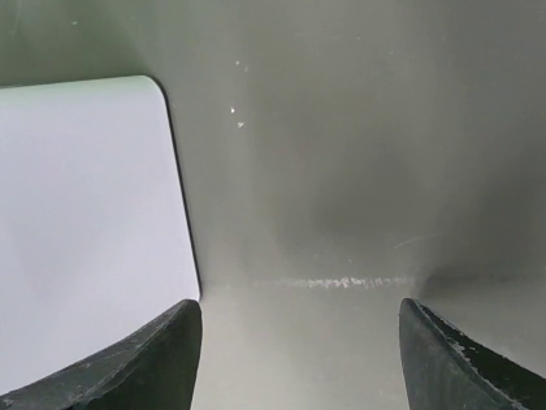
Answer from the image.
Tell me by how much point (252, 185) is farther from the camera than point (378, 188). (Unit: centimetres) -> by 2.7 cm
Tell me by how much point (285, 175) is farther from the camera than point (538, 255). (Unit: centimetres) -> by 3.9 cm
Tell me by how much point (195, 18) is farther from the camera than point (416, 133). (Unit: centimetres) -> by 3.2 cm
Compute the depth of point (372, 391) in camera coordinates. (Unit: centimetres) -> Roughly 17.0 cm.
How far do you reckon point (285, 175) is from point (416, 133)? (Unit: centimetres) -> approx 4.6 cm
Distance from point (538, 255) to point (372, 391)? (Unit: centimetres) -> About 7.6 cm.
